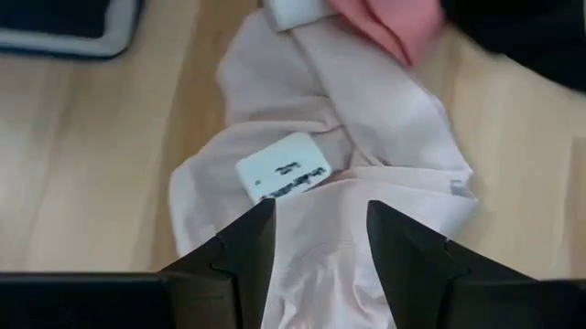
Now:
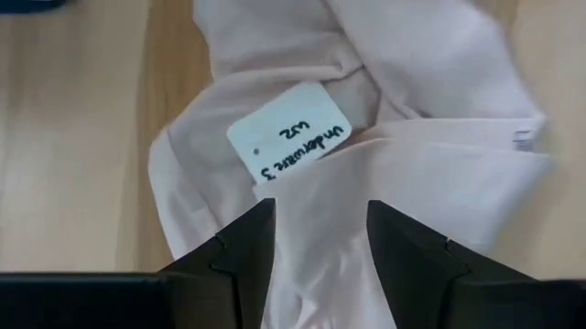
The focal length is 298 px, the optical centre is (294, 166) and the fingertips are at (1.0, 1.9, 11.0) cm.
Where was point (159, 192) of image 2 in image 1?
[176, 211]
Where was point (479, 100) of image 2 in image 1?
[425, 156]
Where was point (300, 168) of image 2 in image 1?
[290, 197]
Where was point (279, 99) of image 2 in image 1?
[278, 143]
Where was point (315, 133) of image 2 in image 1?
[303, 172]
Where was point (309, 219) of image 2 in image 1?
[295, 237]
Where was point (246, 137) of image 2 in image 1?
[251, 171]
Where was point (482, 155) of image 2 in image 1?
[427, 196]
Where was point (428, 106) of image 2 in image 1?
[389, 157]
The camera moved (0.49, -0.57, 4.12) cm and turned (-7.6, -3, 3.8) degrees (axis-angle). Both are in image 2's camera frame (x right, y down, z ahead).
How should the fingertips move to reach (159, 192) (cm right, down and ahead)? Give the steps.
Same point in image 1: (176, 211)
Lens distortion: small
With the camera's turn undone = (176, 211) rotated by (7.6, 3, -3.8) degrees = (197, 178)
Shift in x = 197 - 159 = 38 px
Pixels from centre = 197 - 294 = -97 px
Depth = (focal length * move right - pixels from centre * move ahead) / shift = (298 * 0.49 - (-97) * 4.12) / 38 = (146.02 - (-399.64)) / 38 = 545.66 / 38 = 14.4 cm
Right of the camera = (x - centre x) * depth / focal length = (159 - 294) * 14.4 / 298 = -6.5 cm
Down from the camera = (y - centre y) * depth / focal length = (192 - 166) * 14.4 / 298 = 1.3 cm
Offset = (right, down, depth) - fingertips = (-6.5, 1.3, 14.4) - (1.0, 1.9, 11.0) = (-7.5, -0.6, 3.4) cm
Between the fingers? no
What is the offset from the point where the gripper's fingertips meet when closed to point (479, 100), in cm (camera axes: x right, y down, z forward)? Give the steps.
Same point in image 1: (425, 156)
Lens distortion: small
With the camera's turn undone = (425, 156) rotated by (7.6, 3, -3.8) degrees = (444, 106)
Shift in x = 444 - 479 = -35 px
Pixels from centre = 444 - 294 = 150 px
Depth = (focal length * move right - pixels from centre * move ahead) / shift = (298 * 0.49 - 150 * 4.12) / (-35) = (146.02 - 618) / (-35) = -471.98 / (-35) = 13.5 cm
Right of the camera = (x - centre x) * depth / focal length = (479 - 294) * 13.5 / 298 = 8.4 cm
Down from the camera = (y - centre y) * depth / focal length = (100 - 166) * 13.5 / 298 = -3.0 cm
Offset = (right, down, depth) - fingertips = (8.4, -3.0, 13.5) - (1.0, 1.9, 11.0) = (7.4, -4.9, 2.5) cm
Between the fingers? no
